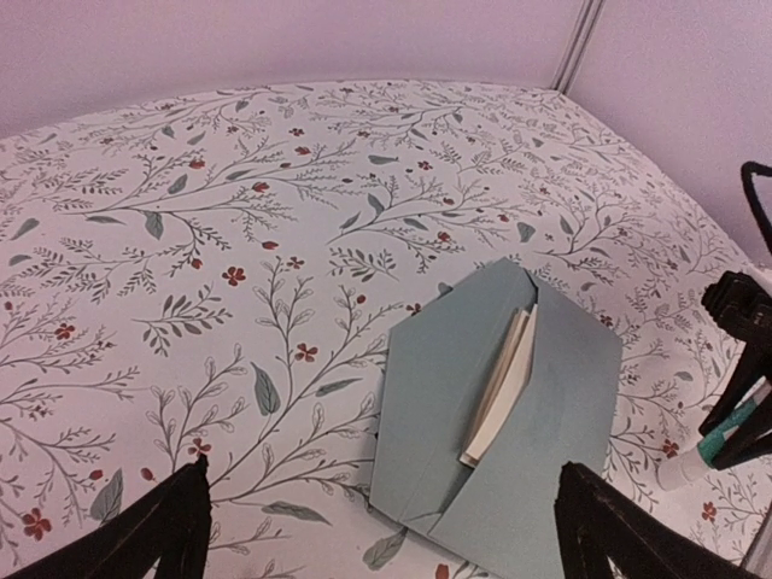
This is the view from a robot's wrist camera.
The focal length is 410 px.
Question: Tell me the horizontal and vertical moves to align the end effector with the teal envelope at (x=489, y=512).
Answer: 5.5 centimeters to the right, 10.1 centimeters down

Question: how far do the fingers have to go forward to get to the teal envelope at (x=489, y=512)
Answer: 5.6 centimeters

